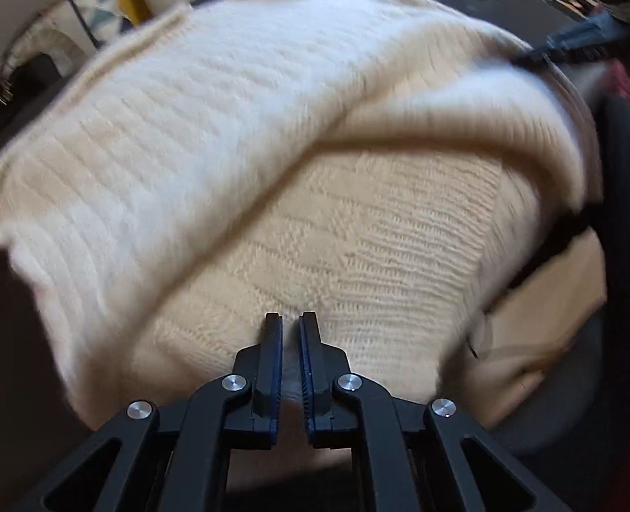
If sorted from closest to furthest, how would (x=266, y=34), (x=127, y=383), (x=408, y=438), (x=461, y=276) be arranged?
(x=408, y=438) < (x=127, y=383) < (x=461, y=276) < (x=266, y=34)

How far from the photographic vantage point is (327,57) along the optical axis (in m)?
0.160

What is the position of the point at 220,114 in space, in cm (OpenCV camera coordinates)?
(-5.0, -7.7, 14.7)

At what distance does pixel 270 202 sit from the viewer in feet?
0.430

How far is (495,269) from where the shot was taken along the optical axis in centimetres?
13.4

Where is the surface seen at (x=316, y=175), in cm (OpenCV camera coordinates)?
(0.1, -3.7, 13.8)

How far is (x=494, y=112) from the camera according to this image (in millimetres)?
131

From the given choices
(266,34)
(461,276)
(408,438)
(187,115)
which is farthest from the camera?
(266,34)

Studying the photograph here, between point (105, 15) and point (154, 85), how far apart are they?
68.3 cm

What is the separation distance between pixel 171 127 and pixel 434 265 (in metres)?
0.157

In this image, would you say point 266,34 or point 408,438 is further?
point 266,34

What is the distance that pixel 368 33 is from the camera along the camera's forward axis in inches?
7.03

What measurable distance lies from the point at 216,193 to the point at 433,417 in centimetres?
11.3

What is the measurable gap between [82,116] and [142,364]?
8.63 inches

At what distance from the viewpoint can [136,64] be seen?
21.1 centimetres

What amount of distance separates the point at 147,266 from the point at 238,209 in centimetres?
4.5

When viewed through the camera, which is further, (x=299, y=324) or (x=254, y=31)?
(x=254, y=31)

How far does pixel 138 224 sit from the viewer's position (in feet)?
0.381

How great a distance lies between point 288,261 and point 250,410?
62 millimetres

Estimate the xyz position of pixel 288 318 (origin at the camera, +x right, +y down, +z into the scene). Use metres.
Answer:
(-0.010, 0.024, 0.114)

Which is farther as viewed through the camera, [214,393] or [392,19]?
[392,19]

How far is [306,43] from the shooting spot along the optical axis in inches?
6.97

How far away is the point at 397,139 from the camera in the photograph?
0.145m
